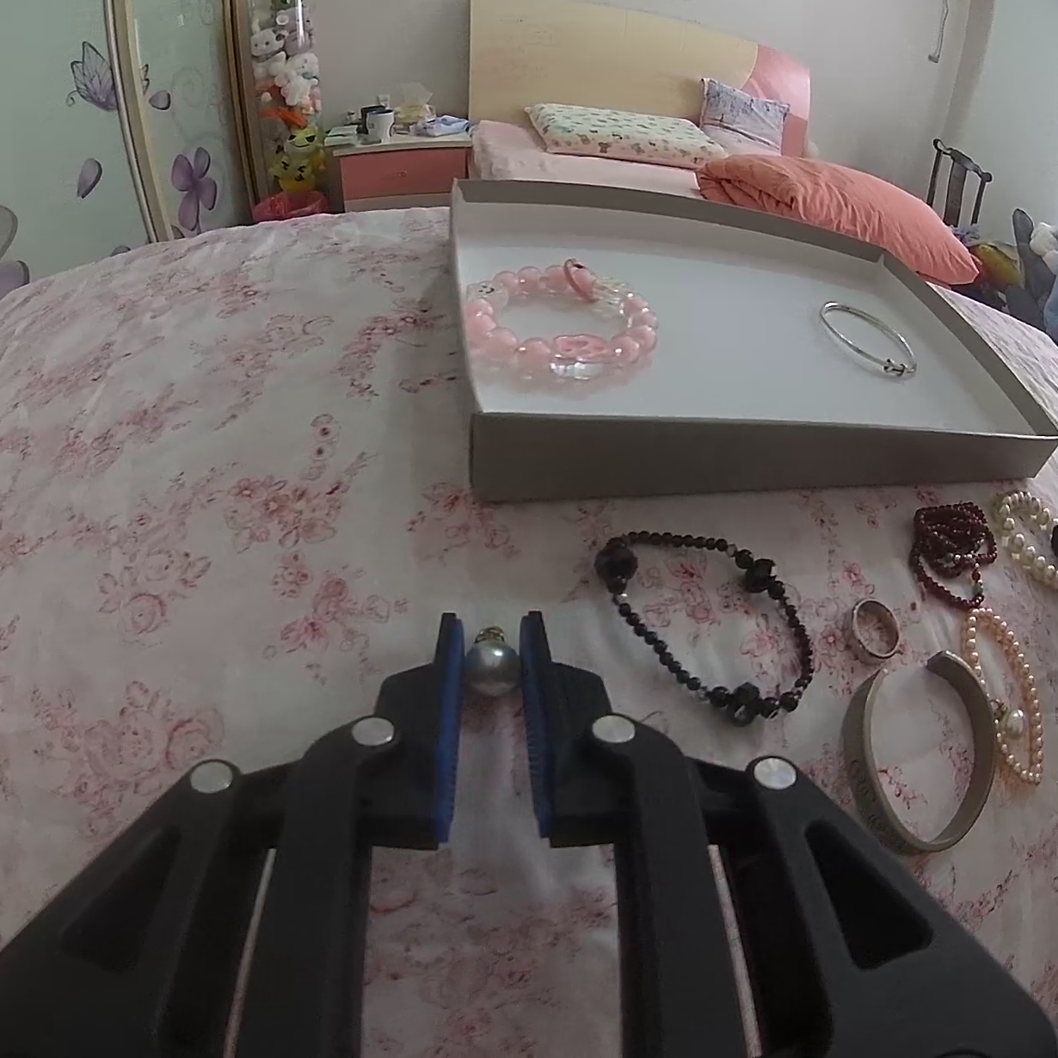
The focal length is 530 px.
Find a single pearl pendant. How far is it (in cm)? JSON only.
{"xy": [490, 669], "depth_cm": 11.7}
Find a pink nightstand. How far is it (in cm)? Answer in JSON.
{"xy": [400, 169], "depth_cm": 150.7}
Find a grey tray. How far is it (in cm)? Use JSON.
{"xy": [710, 461], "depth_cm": 14.7}
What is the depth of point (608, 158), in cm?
139.9
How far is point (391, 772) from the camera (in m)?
0.073
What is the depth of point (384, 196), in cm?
157.8
